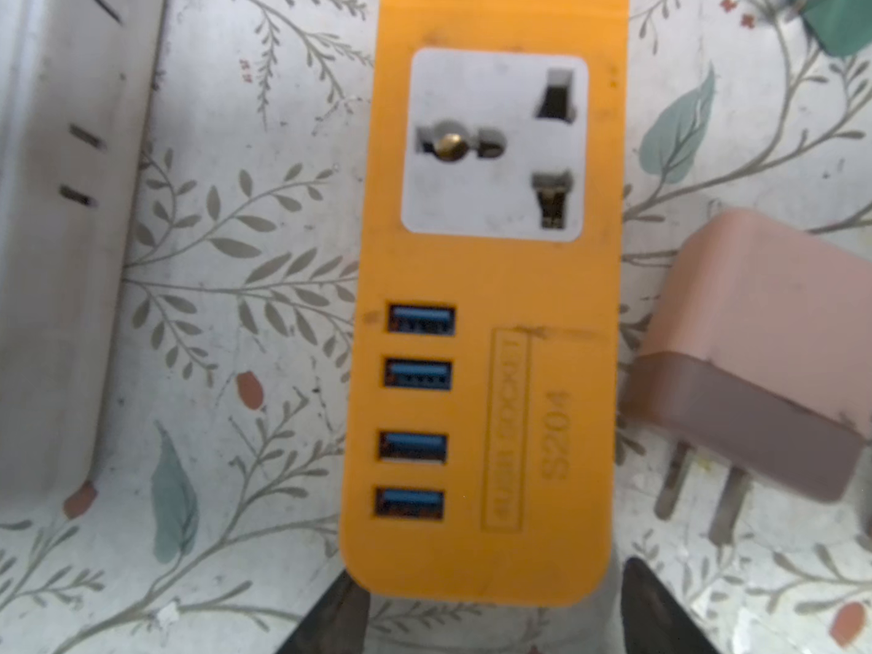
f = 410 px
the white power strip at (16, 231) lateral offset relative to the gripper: left: 9.5 cm
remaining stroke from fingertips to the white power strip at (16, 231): 2.1 cm
